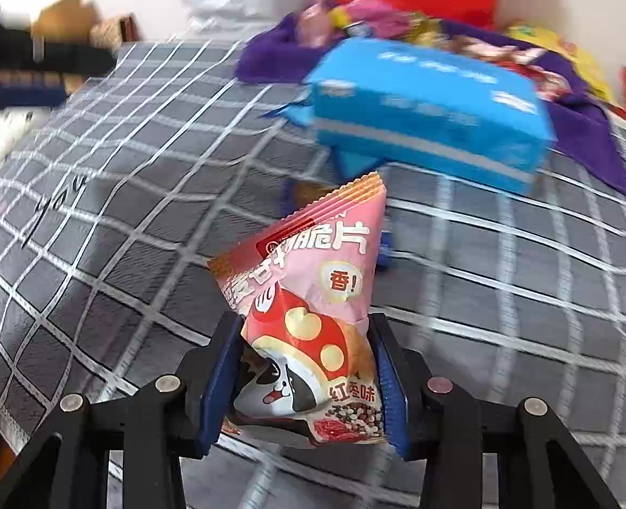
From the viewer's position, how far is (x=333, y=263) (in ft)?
0.337

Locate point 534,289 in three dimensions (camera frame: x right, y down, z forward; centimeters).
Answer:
(12.2, 2.1, 15.4)

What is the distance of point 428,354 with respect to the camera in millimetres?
138

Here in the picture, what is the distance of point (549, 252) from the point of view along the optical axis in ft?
0.547

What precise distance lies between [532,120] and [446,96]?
0.057 metres

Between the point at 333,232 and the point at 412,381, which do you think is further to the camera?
the point at 333,232

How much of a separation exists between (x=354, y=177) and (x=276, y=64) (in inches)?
6.15

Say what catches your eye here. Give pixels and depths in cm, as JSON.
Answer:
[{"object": "pink snack packet", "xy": [313, 317], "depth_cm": 9.2}]

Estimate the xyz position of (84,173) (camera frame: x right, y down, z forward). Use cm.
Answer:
(-19.2, -6.6, 22.6)

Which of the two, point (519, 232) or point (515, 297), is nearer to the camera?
point (515, 297)

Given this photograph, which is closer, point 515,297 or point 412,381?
point 412,381

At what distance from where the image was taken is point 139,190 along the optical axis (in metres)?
0.205

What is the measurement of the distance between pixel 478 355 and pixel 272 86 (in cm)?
27.9

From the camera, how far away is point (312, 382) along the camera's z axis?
0.275ft

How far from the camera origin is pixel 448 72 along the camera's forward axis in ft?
0.593

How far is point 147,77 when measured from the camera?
0.328m

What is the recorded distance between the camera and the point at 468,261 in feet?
0.548

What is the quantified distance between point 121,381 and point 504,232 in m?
0.225
